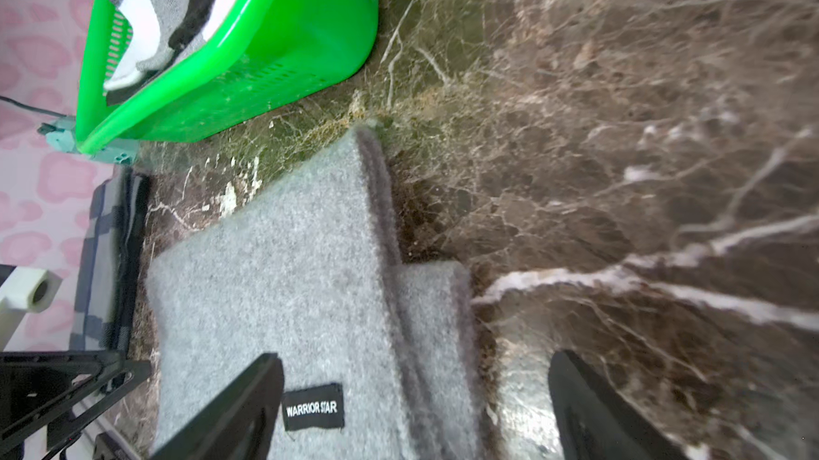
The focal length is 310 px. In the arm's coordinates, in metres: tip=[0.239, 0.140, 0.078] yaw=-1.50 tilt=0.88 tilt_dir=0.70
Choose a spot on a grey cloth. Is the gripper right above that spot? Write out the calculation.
Grey cloth: pixel (281, 281)
Going straight down, the gripper lands at: (496, 333)
Gap right in the image ≈ -0.120 m
Gap up in the image ≈ 0.020 m
Image right, in the arm's axes = (cos(yaw), sin(yaw)) = (cos(-1.50), sin(-1.50)) = (0.071, -0.997)
Image up, in the arm's axes = (-sin(yaw), cos(yaw)) = (0.997, 0.071)
Move = gap right × image right + gap up × image up = -0.120 × (0.071, -0.997) + 0.020 × (0.997, 0.071) = (0.011, 0.121) m
Goal = tip + move = (0.239, 0.140) + (0.011, 0.121) = (0.250, 0.261) m
Distance to move = √(0.011² + 0.121²) = 0.121 m
Lined up (within 0.02 m)? 0.121 ≥ 0.02, so no
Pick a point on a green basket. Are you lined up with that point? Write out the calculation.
Green basket: pixel (293, 39)
Going straight down, the gripper lands at: (496, 333)
Gap right in the image ≈ -0.081 m
Gap up in the image ≈ 0.142 m
Image right, in the arm's axes = (cos(yaw), sin(yaw)) = (cos(-1.50), sin(-1.50)) = (0.071, -0.997)
Image up, in the arm's axes = (-sin(yaw), cos(yaw)) = (0.997, 0.071)
Move = gap right × image right + gap up × image up = -0.081 × (0.071, -0.997) + 0.142 × (0.997, 0.071) = (0.136, 0.091) m
Goal = tip + move = (0.239, 0.140) + (0.136, 0.091) = (0.375, 0.231) m
Distance to move = √(0.136² + 0.091²) = 0.164 m
Lined up (within 0.02 m)? 0.164 ≥ 0.02, so no
